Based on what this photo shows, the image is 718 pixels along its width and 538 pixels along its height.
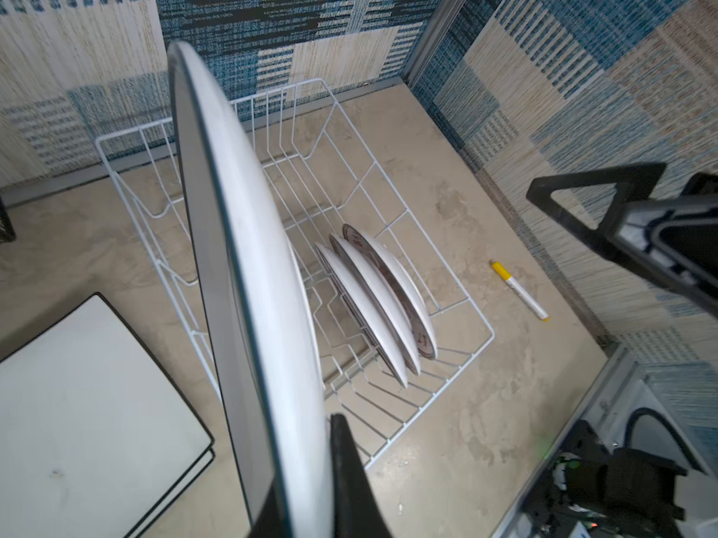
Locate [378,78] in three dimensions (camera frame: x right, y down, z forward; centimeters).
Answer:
(4.3, -42.6, 71.8)

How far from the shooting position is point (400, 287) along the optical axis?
323mm

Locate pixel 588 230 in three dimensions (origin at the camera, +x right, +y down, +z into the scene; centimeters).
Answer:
(16.4, -2.7, 24.1)

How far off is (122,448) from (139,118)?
41.9 centimetres

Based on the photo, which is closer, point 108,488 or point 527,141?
point 108,488

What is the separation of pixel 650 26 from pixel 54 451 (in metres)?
0.903

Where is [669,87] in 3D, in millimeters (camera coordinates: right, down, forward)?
(447, -249, 494)

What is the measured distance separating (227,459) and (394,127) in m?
0.640

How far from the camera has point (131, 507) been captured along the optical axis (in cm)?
28.6

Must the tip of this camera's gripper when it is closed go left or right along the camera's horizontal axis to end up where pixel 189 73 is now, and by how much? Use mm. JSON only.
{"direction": "left", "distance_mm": 26}

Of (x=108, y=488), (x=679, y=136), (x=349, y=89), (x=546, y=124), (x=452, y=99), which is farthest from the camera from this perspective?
(x=452, y=99)

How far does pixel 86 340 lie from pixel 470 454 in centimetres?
54.4

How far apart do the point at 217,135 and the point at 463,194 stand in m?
0.679

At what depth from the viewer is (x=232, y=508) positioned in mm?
349

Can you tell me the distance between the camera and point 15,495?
0.833 ft

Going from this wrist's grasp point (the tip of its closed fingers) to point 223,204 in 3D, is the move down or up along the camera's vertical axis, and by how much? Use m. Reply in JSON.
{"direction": "up", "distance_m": 0.060}

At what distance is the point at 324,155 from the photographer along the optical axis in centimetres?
56.9

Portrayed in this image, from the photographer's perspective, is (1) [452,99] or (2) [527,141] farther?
(1) [452,99]

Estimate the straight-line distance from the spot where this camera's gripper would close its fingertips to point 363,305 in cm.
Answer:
20.4

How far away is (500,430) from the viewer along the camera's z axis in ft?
1.728

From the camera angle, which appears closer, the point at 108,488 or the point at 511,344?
the point at 108,488

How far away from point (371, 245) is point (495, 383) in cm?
37.0

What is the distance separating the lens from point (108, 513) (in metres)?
0.278

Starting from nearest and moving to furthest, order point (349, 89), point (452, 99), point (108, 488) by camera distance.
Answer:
point (108, 488), point (349, 89), point (452, 99)

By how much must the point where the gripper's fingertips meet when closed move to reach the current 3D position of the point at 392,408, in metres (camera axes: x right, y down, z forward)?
(0.059, 0.146, 0.372)

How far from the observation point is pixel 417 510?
1.428ft

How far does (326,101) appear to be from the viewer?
2.064 feet
